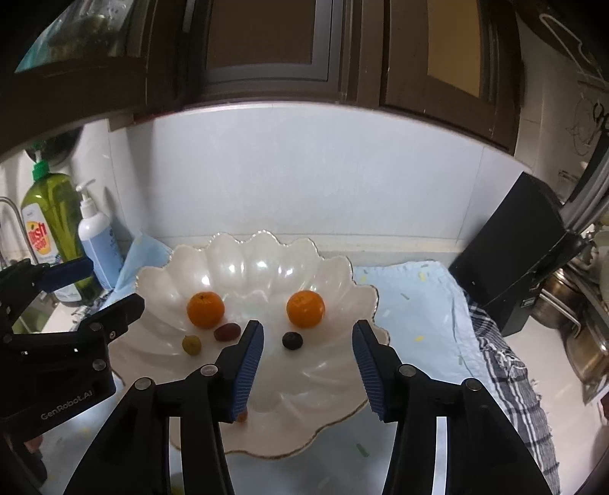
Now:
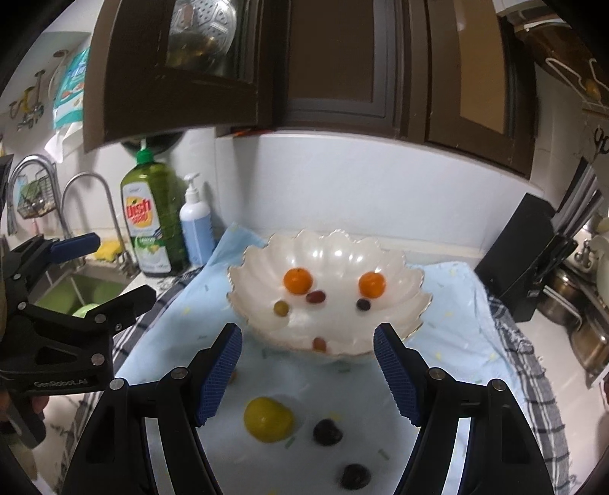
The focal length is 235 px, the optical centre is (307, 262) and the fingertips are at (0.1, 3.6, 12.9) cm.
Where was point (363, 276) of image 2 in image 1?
[292, 298]
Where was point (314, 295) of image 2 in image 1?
[225, 330]
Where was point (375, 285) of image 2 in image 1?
[308, 312]
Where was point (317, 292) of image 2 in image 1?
[229, 325]
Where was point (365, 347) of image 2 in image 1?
[294, 411]
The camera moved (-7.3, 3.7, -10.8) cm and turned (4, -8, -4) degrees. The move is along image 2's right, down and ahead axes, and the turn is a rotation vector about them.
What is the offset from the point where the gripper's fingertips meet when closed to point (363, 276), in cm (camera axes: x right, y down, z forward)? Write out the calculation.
Same point in image 1: (292, 298)
Lens distortion: small
Corrected for the turn = (292, 298) rotated by (-4, 8, 4) degrees = (322, 315)
Disparity in x = 322 - 363 = -41 px
Pixels from centre = 322 - 307 = 15 px
Depth = (focal length × move right - pixels from centre × move ahead) / disparity = (235 × (-7.3) - 15 × (-10.8)) / (-41) = (-1715.5 - (-162)) / (-41) = -1553.5 / (-41) = 37.9 cm
Right of the camera = (x - centre x) × depth / focal length = (363 - 307) × 37.9 / 235 = 9.0 cm
Down from the camera = (y - centre y) × depth / focal length = (276 - 262) × 37.9 / 235 = 2.3 cm
Offset = (right, down, depth) - fingertips = (9.0, 2.3, 37.9) - (0.1, 3.6, 12.9) = (8.9, -1.3, 25.0) cm
Between the fingers? no
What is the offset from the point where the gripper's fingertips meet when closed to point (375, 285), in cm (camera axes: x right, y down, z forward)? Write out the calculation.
Same point in image 1: (308, 312)
Lens distortion: small
Corrected for the turn = (308, 312) rotated by (-4, 8, 4) degrees = (337, 331)
Disparity in y = 331 - 285 = 46 px
Pixels from centre = 331 - 262 = 69 px
Depth = (focal length × move down - pixels from centre × move ahead) / disparity = (235 × 3.7 - 69 × (-10.8)) / 46 = (869.5 - (-745.2)) / 46 = 1614.7 / 46 = 35.1 cm
Right of the camera ≈ 10.4 cm
Down from the camera ≈ 3.5 cm
Offset = (right, down, depth) - fingertips = (10.4, 3.5, 35.1) - (0.1, 3.6, 12.9) = (10.3, -0.1, 22.2) cm
Between the fingers? no
